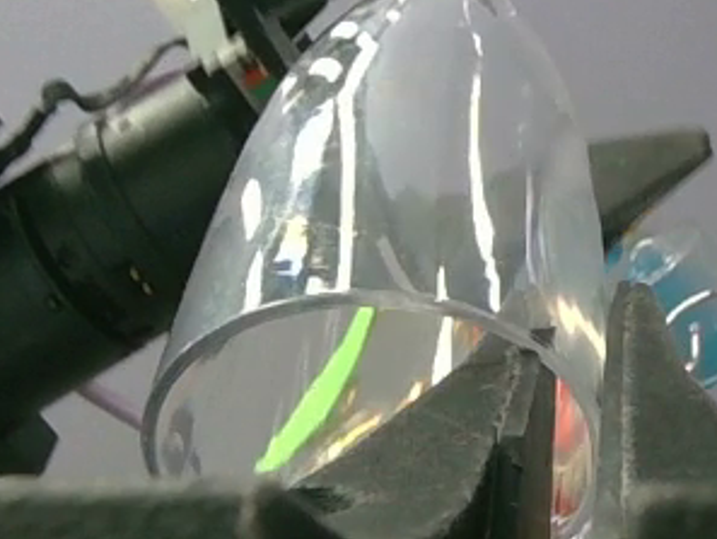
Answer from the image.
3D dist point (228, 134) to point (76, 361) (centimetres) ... 7
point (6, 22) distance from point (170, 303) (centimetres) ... 57
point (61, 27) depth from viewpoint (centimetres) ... 80
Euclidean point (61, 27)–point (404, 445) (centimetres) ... 76
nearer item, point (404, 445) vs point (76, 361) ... point (404, 445)
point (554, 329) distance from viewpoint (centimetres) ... 12
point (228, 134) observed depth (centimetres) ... 27
